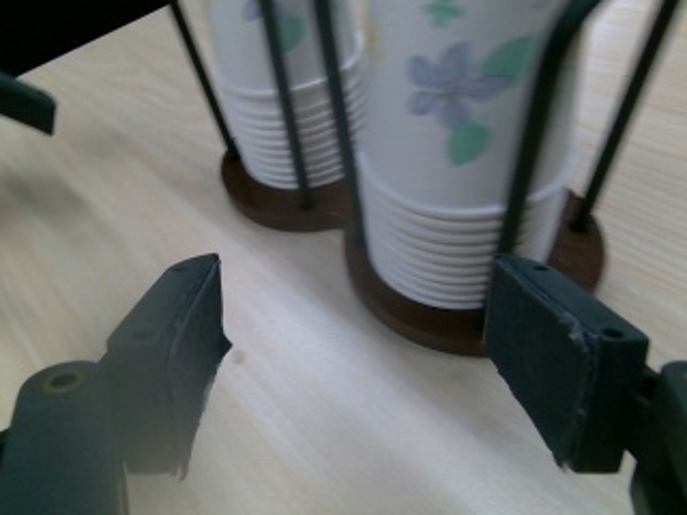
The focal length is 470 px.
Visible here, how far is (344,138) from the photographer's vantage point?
0.535 feet

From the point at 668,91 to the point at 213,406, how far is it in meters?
0.289

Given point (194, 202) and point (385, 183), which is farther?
point (194, 202)

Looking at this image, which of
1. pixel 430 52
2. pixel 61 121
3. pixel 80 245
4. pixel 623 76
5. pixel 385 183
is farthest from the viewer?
pixel 61 121

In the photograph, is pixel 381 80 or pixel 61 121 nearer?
pixel 381 80

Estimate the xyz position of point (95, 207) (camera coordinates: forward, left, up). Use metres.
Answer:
(0.270, 0.149, 0.030)

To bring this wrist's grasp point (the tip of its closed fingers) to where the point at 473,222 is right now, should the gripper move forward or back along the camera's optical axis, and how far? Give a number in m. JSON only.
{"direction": "forward", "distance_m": 0.031}

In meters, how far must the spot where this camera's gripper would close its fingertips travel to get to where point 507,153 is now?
0.058

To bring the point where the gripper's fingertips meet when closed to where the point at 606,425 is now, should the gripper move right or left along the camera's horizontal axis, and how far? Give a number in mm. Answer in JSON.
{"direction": "right", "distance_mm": 38}

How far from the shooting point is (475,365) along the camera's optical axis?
0.578 ft

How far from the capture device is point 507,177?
0.133 metres

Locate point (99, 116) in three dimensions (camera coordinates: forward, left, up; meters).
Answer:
(0.342, 0.186, 0.107)

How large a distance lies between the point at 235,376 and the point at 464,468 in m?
0.091

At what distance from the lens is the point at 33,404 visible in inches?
2.30

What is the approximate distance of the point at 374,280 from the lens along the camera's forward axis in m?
0.194

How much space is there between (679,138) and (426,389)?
18.7cm

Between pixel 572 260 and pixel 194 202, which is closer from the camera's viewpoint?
pixel 572 260

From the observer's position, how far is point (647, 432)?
0.219 feet

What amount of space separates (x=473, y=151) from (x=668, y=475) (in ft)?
0.287

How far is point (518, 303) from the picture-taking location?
88mm

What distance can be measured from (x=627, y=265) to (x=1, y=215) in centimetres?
34.1

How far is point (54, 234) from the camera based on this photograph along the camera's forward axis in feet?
0.846

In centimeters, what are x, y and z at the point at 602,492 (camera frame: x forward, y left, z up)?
(14.5, -7.8, -7.1)

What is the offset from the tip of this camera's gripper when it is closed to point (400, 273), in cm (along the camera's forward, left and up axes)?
(6.6, -2.0, 0.2)

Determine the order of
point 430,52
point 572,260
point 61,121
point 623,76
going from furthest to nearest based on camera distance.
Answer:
1. point 61,121
2. point 623,76
3. point 572,260
4. point 430,52

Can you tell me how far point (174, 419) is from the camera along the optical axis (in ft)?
0.227

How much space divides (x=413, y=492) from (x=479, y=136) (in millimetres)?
112
